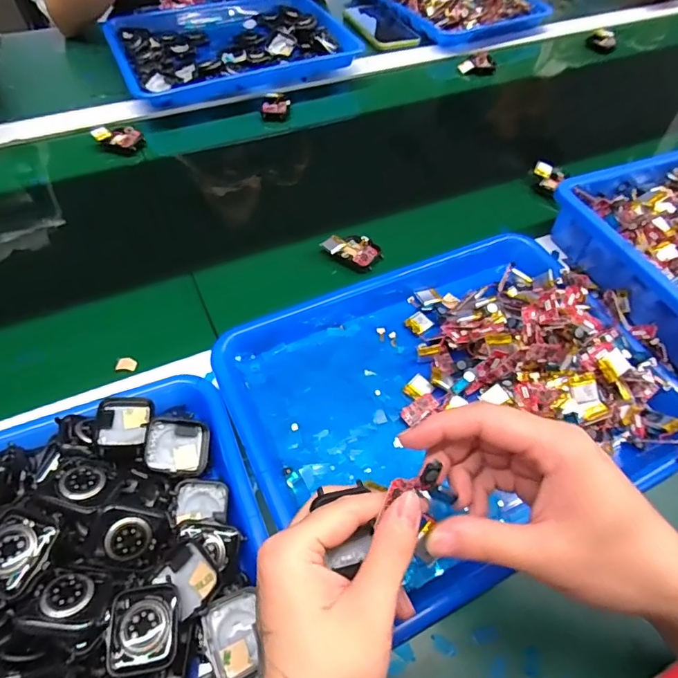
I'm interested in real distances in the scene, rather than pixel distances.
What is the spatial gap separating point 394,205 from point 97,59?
1.982ft

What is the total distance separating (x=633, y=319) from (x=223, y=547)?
1.342 feet

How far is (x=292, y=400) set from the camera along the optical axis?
383mm

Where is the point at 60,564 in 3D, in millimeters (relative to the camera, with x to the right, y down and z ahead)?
(-159, 129, 274)

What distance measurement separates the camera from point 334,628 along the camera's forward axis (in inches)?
8.01

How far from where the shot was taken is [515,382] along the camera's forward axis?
37.0 cm

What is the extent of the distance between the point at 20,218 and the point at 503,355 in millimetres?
649

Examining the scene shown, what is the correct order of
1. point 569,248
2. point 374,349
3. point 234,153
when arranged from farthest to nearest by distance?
point 234,153 → point 569,248 → point 374,349

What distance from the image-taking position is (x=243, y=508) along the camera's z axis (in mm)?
313

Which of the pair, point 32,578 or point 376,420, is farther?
point 376,420

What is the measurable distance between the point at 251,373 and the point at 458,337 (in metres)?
0.174

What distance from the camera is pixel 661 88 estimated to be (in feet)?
3.832

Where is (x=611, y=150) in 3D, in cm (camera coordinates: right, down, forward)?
(76.9, -53.1, 134.6)

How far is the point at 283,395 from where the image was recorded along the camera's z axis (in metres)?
0.385

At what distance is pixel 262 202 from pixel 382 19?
450 mm

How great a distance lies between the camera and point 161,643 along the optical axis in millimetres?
255

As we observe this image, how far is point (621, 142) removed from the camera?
4.328 ft

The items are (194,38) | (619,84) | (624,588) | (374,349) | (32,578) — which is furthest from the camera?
(619,84)

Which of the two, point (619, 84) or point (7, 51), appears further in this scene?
point (619, 84)

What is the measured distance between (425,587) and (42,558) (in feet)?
0.730

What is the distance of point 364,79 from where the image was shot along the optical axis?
733 mm

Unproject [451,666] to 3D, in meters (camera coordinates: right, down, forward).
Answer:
(0.069, 0.201, 0.294)

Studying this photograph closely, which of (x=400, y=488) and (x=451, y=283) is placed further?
(x=451, y=283)
